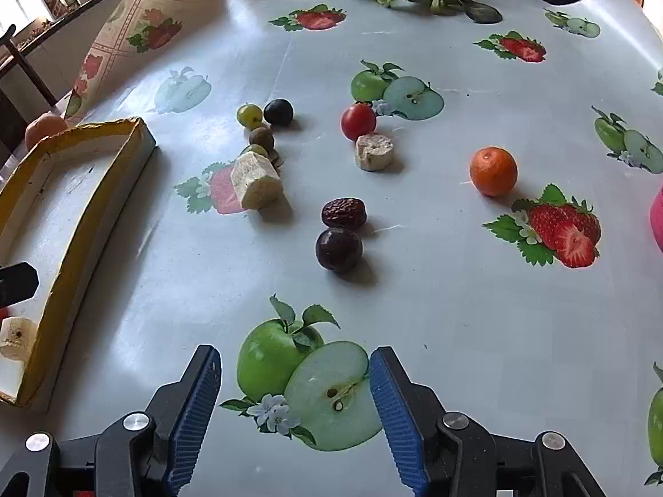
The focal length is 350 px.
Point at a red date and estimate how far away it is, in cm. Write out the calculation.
Location: (344, 213)
Opposite edges: (321, 213), (366, 213)
Size in pixels = 366 - 321 = 45 px
Real size ≈ 3.0 cm
Distance from the camera = focal length · real size / size in pixels = 350 · 3.0 / 45 = 23.3 cm
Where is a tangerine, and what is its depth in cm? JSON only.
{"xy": [494, 171], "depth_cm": 20.3}
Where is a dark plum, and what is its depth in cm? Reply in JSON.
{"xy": [339, 250], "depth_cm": 20.7}
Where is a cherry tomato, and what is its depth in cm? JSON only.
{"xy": [358, 121], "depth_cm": 26.7}
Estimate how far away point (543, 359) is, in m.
0.154
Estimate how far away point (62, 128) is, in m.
0.401
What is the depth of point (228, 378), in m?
0.194
